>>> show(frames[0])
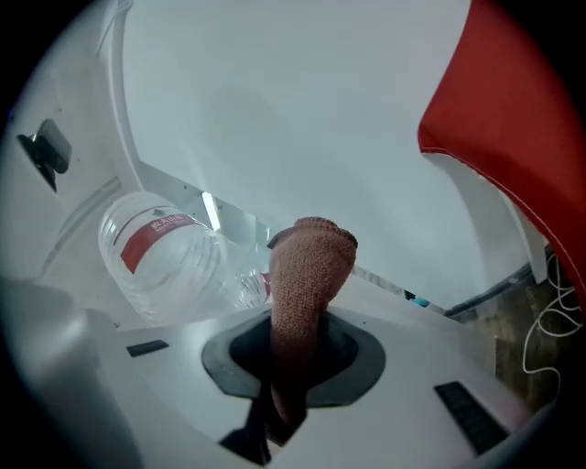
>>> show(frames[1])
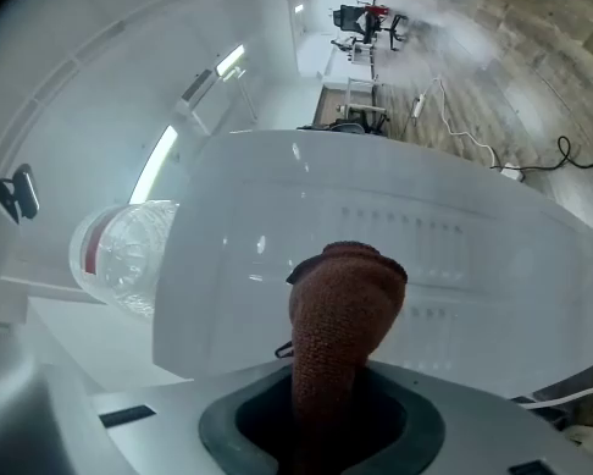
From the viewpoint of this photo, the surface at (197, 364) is 136 mm away.
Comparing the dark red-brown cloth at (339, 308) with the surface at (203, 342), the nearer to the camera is the dark red-brown cloth at (339, 308).
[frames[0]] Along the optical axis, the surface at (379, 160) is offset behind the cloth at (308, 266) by 145 mm.
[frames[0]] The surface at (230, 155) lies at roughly 336 mm from the camera.
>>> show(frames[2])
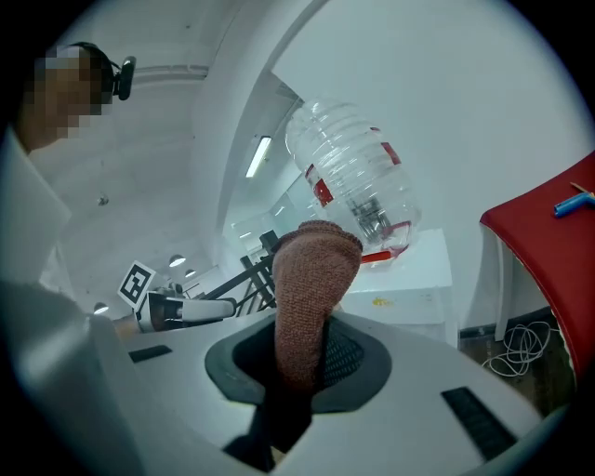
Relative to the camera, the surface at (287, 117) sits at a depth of 2071 mm.
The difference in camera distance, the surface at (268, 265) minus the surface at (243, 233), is -2621 mm.
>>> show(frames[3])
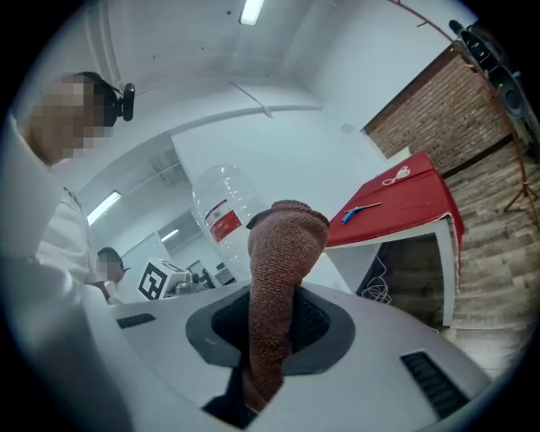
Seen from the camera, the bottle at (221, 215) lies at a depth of 383 mm.
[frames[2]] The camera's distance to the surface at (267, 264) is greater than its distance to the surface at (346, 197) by 1171 mm.
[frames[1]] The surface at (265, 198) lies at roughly 176 mm from the camera.
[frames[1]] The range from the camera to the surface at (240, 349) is 135 mm.
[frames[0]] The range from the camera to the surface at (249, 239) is 4129 mm.
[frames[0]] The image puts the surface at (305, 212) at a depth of 382 mm.
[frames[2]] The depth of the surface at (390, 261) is 308 mm.
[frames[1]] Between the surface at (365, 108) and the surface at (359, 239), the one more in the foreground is the surface at (359, 239).
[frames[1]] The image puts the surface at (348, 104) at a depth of 2884 mm.
